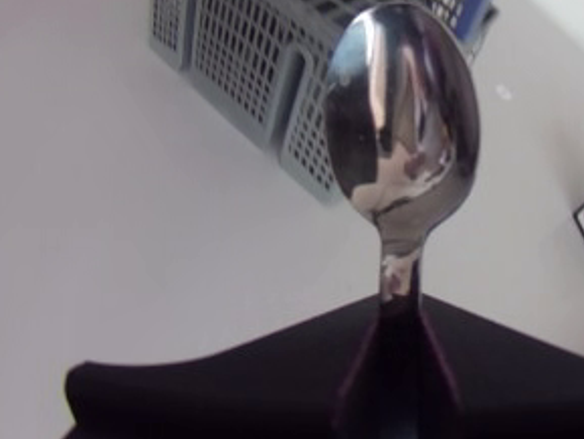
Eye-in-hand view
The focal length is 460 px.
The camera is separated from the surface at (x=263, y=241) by 0.28 metres.
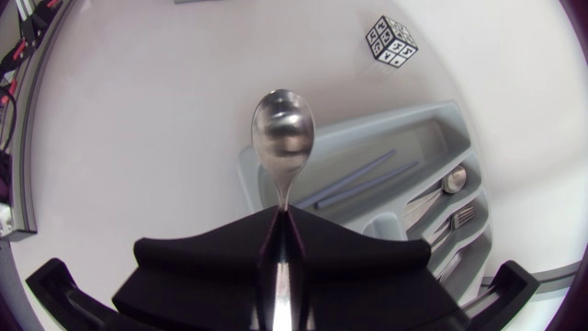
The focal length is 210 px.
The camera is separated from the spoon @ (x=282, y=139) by 0.09 metres.
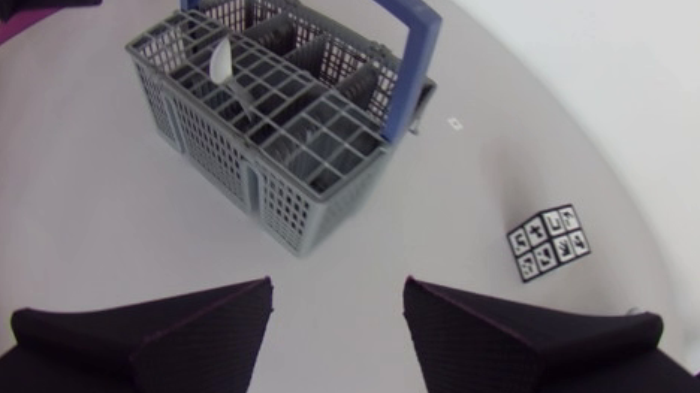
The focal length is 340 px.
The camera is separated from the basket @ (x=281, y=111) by 0.21 metres.
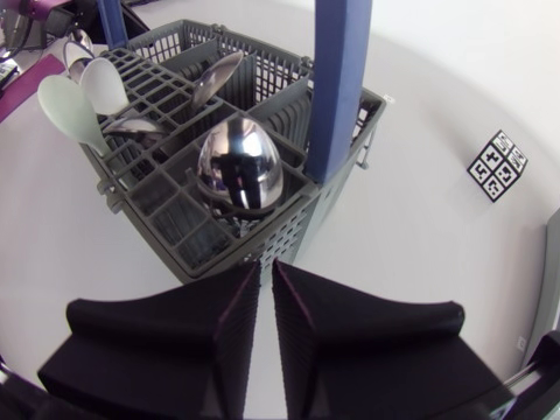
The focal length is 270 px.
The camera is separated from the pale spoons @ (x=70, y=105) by 0.07 metres.
